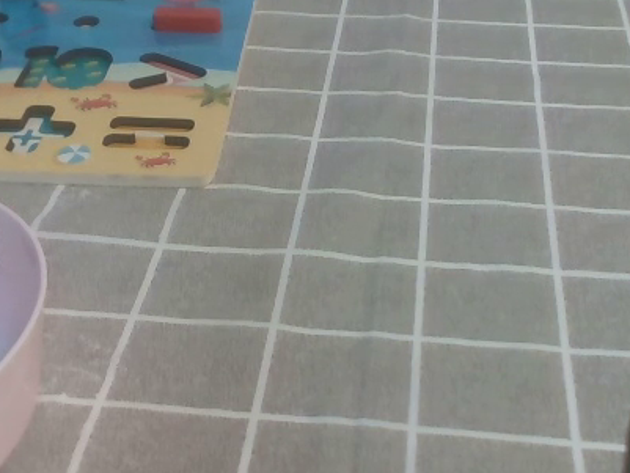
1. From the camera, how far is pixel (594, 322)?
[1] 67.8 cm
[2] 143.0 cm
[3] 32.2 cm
3
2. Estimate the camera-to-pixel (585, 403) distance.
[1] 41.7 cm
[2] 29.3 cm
2
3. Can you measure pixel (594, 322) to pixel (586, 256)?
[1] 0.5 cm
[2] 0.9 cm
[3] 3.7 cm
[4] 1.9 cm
3
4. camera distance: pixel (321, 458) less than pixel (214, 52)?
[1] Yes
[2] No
1
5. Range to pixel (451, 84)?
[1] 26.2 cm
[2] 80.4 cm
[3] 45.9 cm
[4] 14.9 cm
3
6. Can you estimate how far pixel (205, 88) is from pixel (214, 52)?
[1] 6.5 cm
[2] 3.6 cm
2
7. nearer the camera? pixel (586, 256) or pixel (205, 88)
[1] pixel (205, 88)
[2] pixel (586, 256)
2
